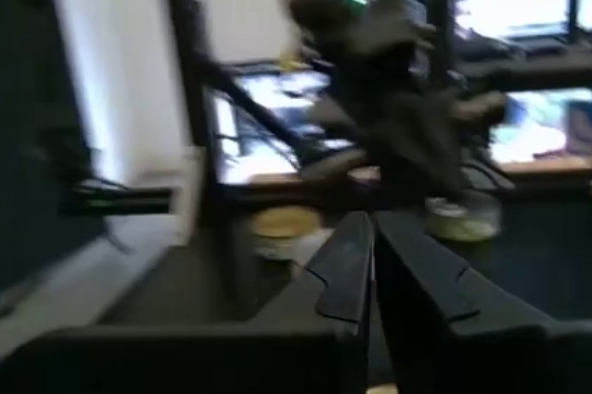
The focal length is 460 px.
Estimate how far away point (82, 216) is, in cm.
76.6
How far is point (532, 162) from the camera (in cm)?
70.3
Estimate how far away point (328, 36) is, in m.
0.334
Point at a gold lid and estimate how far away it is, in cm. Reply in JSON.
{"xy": [289, 222], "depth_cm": 56.4}
